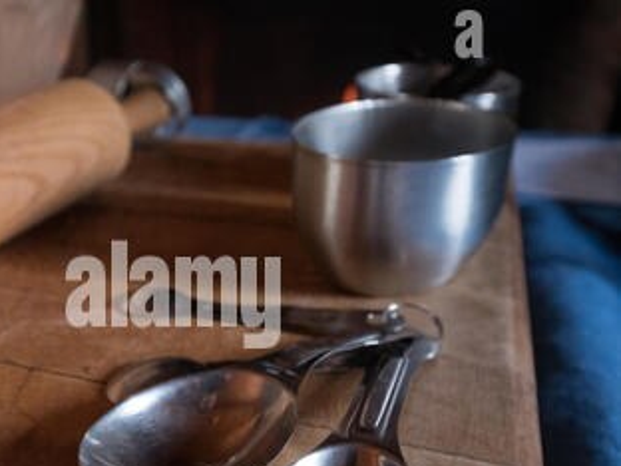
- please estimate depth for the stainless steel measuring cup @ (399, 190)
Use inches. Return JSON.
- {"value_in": 15}
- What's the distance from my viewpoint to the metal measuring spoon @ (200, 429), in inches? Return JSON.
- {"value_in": 13}
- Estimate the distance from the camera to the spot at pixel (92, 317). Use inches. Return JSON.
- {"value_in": 16}
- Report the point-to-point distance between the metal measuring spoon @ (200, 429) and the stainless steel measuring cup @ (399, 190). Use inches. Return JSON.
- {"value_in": 4}
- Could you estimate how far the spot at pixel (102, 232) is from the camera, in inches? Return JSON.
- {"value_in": 19}
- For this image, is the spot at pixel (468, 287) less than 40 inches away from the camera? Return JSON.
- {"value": true}
